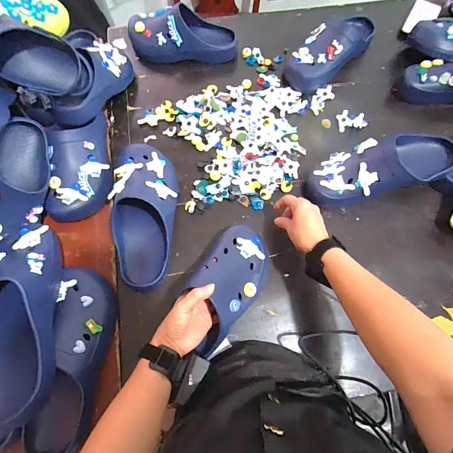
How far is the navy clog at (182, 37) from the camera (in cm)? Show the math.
Edge pixels: (127, 33), (234, 33)
Actual size ≈ 26.9 cm
Size in the image = 234 - 127 = 107 px
Focal length ≈ 290 px
Depth = focal length · actual size / size in the image = 290 · 26.9 / 107 = 72.9 cm
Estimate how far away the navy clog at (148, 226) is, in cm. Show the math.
Edge pixels: (152, 147), (131, 287)
Actual size ≈ 28.3 cm
Size in the image = √((152 - 131)² + (287 - 147)²) = 142 px
Depth = focal length · actual size / size in the image = 290 · 28.3 / 142 = 57.8 cm
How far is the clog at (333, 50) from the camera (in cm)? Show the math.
Edge pixels: (289, 86), (367, 17)
Actual size ≈ 26.2 cm
Size in the image = √((367 - 289)² + (86 - 17)²) = 104 px
Depth = focal length · actual size / size in the image = 290 · 26.2 / 104 = 73.1 cm
